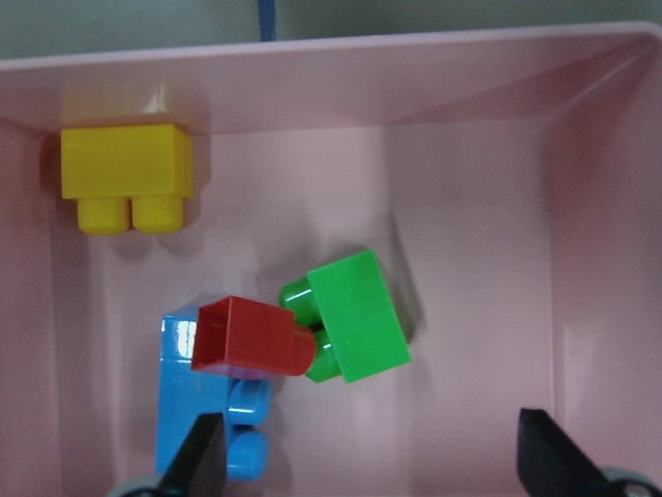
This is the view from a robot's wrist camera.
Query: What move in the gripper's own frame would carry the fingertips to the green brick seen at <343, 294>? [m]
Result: The gripper should go 0.007 metres left, 0.026 metres up and 0.095 metres forward.
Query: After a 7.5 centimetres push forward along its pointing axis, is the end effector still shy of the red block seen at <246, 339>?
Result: No
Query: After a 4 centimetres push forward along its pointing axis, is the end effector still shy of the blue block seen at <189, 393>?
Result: Yes
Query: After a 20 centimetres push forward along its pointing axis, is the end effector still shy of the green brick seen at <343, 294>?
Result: No
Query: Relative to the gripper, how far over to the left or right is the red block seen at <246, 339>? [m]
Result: About 0.050 metres left, I think.
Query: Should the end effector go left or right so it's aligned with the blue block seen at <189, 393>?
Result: I'd say left.
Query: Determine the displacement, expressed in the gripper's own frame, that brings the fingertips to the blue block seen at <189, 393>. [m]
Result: In the end effector's own frame, reaching the blue block seen at <189, 393> takes a move of 0.090 metres left, 0.028 metres down and 0.096 metres forward.
